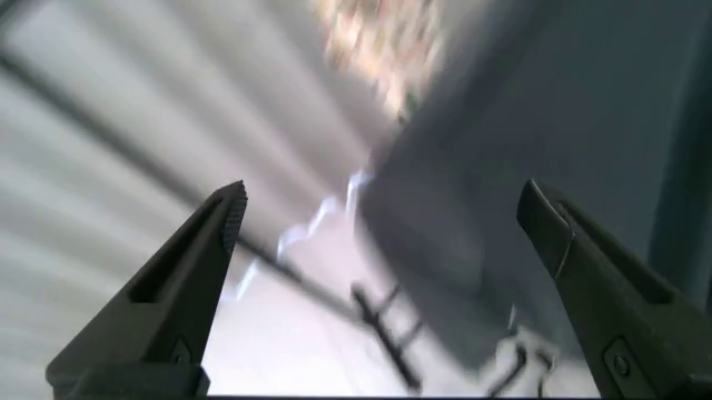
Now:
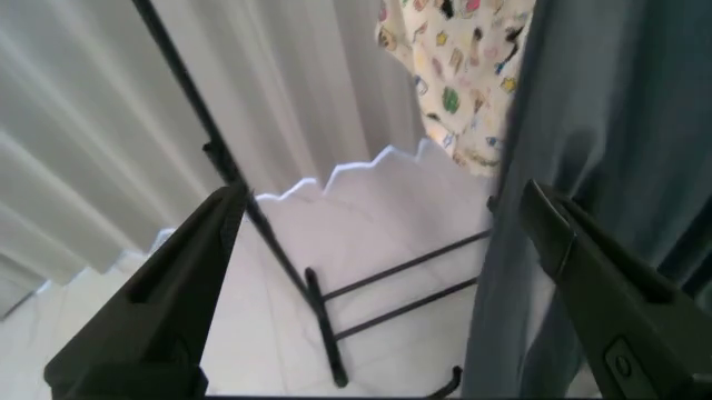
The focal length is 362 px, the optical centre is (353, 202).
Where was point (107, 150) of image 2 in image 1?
[141, 243]
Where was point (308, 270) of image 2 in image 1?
[353, 290]
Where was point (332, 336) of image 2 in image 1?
[393, 349]
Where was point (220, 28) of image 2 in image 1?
[195, 101]
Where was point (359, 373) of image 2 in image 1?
[430, 378]
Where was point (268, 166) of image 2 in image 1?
[286, 205]
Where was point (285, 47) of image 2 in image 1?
[258, 94]
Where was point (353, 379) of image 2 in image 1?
[425, 383]
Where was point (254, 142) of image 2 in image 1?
[264, 189]
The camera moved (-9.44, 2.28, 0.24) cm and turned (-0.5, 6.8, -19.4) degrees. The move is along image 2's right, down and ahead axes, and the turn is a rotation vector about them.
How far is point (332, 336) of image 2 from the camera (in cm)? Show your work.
Match in image 1: (393, 349)
Lens distortion: small
With the camera's turn undone = (393, 349) rotated by (0.5, -6.8, 19.4) degrees = (300, 343)
Parallax in x = 300 - 332 = -32 px
Pixels from centre = 300 - 353 = -53 px
Depth = (focal length · move right - pixels from centre · move ahead) / parallax = (362 · (-9.44) - (-53) · 0.24) / (-32) = (-3417.28 - (-12.72)) / (-32) = -3404.56 / (-32) = 106.4 cm
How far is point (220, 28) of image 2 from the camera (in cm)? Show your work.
Match in image 1: (195, 101)
Lens distortion: small
With the camera's turn undone = (195, 101) rotated by (0.5, -6.8, 19.4) degrees = (188, 35)
Parallax in x = 188 - 220 = -32 px
Pixels from centre = 188 - 353 = -165 px
Depth = (focal length · move right - pixels from centre · move ahead) / parallax = (362 · (-9.44) - (-165) · 0.24) / (-32) = (-3417.28 - (-39.6)) / (-32) = -3377.68 / (-32) = 105.6 cm
